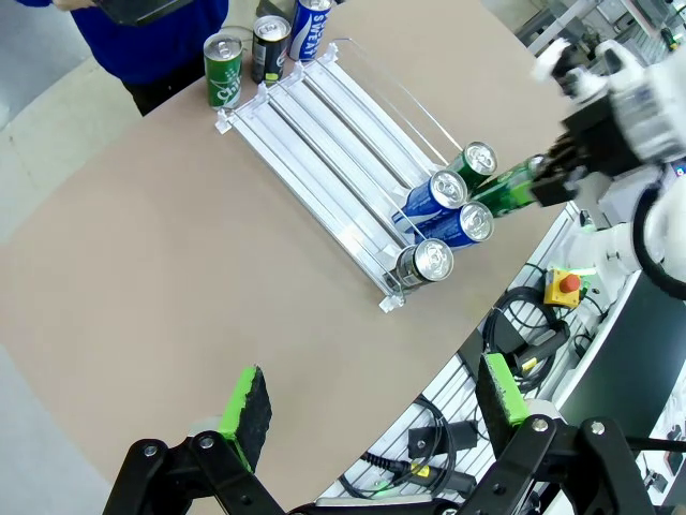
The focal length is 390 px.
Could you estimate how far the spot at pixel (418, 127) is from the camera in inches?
25.0

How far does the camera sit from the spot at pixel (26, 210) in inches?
46.7

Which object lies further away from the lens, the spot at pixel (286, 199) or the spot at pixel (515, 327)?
spot at pixel (515, 327)

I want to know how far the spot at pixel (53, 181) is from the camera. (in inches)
48.7

